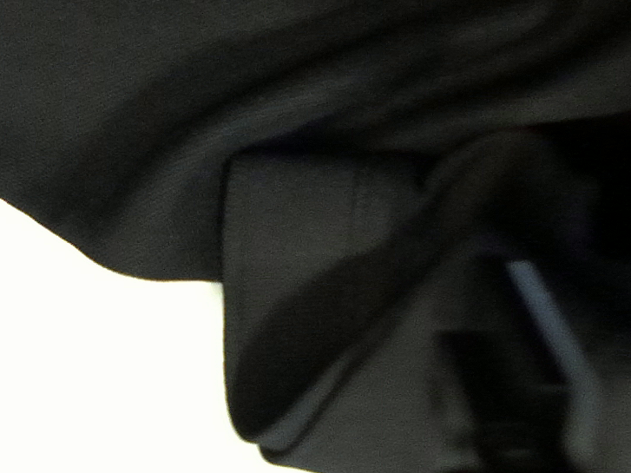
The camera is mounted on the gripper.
### What's the distance from my viewpoint to the spot at (155, 166)? Answer in cm.
It's 20.2 cm away.

### Depth of the spot at (578, 263) from the viewer? Answer in cm.
Estimated at 17.7 cm.

### Which is the far one, the spot at (104, 261) or the spot at (503, 33)?
The spot at (104, 261), I'd say.

### What's nearer the camera in this picture, the spot at (119, 304) or the spot at (476, 64)?
The spot at (476, 64), by the look of it.

